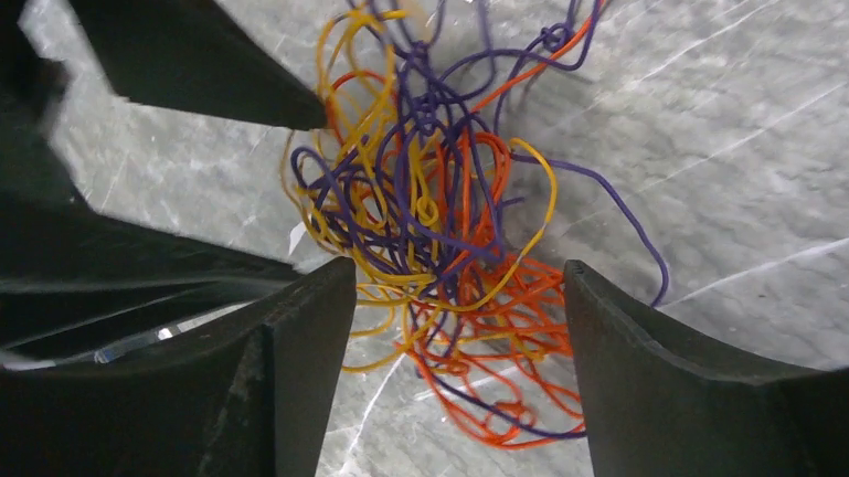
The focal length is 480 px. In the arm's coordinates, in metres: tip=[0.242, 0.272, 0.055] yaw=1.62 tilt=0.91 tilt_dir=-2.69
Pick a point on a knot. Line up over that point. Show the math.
Knot: pixel (555, 34)
Going straight down, the gripper lands at: (492, 258)
Gap right in the picture ≈ 0.017 m
Gap up in the picture ≈ 0.081 m
Picture right, in the arm's axes = (cos(yaw), sin(yaw)) = (cos(1.62), sin(1.62)) = (-0.049, 0.999)
Picture up, in the arm's axes = (-sin(yaw), cos(yaw)) = (-0.999, -0.049)
Move = gap right × picture right + gap up × picture up = 0.017 × (-0.049, 0.999) + 0.081 × (-0.999, -0.049) = (-0.082, 0.013) m
New position = tip + move = (0.242, 0.272) + (-0.082, 0.013) = (0.160, 0.285) m
Distance to move = √((-0.082)² + 0.013²) = 0.083 m
Lined up already (within 0.02 m)? 0.083 ≥ 0.02, so no
